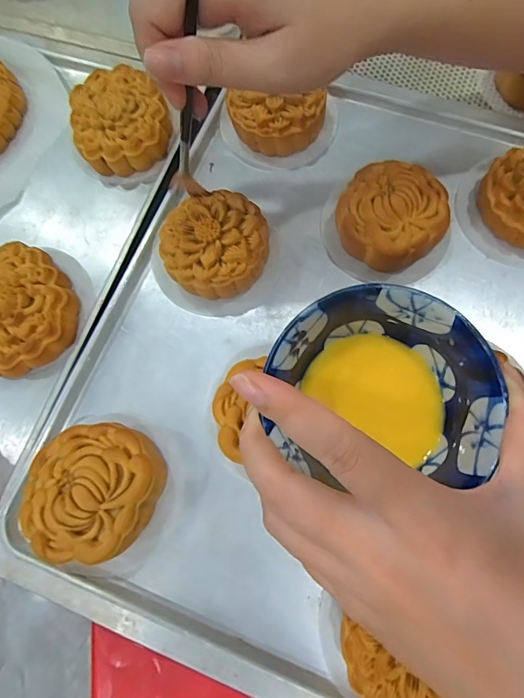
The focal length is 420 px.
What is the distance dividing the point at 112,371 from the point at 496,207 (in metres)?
0.297

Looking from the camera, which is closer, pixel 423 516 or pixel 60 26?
pixel 423 516

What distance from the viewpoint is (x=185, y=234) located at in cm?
28.9

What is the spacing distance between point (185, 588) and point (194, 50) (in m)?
0.294

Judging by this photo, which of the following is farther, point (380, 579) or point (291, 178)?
point (291, 178)

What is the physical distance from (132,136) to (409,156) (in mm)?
219

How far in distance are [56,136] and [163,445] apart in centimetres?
27.6

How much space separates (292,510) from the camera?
0.166 m

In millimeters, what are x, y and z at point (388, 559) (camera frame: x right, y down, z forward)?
(45, 74, 151)

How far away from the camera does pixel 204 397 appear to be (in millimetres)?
300

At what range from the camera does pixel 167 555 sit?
0.908ft

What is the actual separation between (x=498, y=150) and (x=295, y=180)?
6.53 inches

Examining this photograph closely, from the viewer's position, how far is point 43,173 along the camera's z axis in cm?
35.4

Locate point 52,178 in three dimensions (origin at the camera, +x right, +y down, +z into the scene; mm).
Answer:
(-170, -141, 352)

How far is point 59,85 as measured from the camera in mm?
371

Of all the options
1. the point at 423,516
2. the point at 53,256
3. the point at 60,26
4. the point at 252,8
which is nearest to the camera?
the point at 423,516

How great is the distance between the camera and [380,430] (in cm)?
22.5

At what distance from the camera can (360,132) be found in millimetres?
334

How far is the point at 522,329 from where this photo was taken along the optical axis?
0.954ft

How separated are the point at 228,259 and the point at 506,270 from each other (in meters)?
0.202

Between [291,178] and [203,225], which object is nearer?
[203,225]

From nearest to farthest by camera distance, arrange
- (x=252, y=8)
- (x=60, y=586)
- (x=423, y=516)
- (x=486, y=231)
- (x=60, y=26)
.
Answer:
1. (x=423, y=516)
2. (x=252, y=8)
3. (x=60, y=586)
4. (x=486, y=231)
5. (x=60, y=26)

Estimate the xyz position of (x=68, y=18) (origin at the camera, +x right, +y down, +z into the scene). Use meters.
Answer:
(-0.179, -0.309, 0.388)
